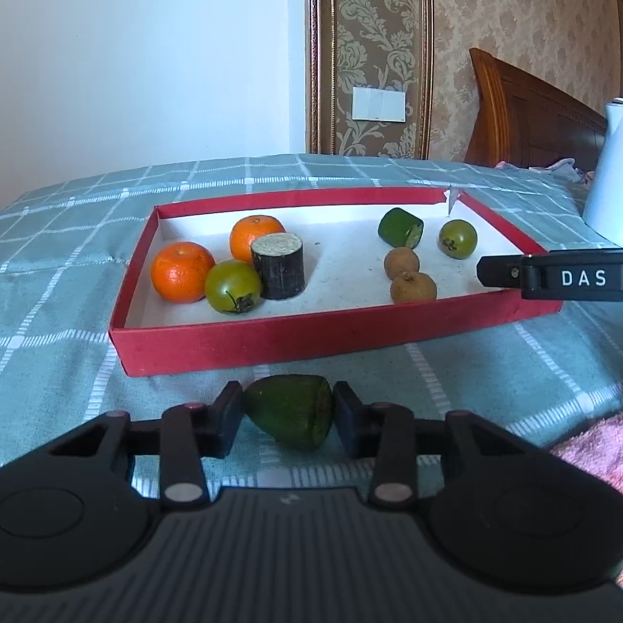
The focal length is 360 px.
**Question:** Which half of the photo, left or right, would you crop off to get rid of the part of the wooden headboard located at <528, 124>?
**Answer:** right

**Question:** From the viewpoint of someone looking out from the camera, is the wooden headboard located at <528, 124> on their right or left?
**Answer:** right

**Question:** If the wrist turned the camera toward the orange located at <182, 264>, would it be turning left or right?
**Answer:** left

